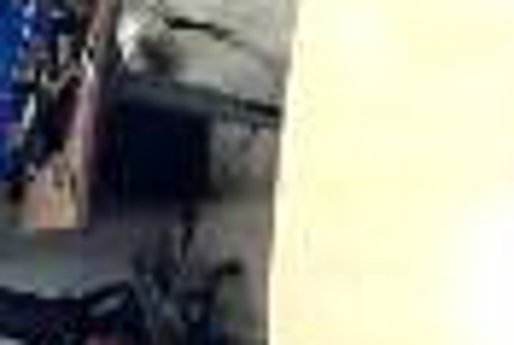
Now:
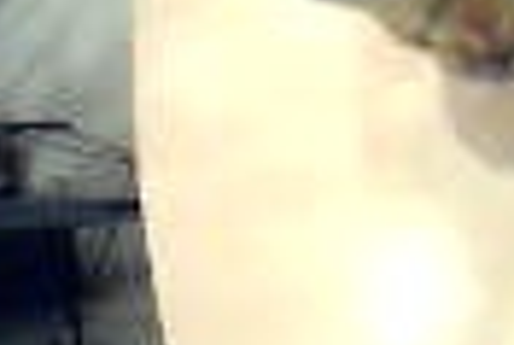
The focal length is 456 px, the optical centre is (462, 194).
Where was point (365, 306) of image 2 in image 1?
[485, 246]
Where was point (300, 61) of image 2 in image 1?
out of view
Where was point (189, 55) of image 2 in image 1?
out of view
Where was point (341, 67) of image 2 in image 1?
out of view
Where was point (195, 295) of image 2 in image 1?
[303, 193]
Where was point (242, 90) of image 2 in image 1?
out of view
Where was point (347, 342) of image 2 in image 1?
[452, 283]
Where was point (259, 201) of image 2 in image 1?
[399, 101]
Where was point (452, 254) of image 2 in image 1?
out of view
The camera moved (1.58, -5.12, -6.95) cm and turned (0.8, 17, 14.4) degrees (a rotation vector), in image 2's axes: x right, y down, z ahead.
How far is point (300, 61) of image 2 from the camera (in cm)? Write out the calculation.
Same point in image 1: out of view, so can't triangulate
Depth by eye ≈ 38.8 cm
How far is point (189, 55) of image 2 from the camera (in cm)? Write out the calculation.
Same point in image 1: out of view, so can't triangulate
Depth by eye ≈ 41.8 cm
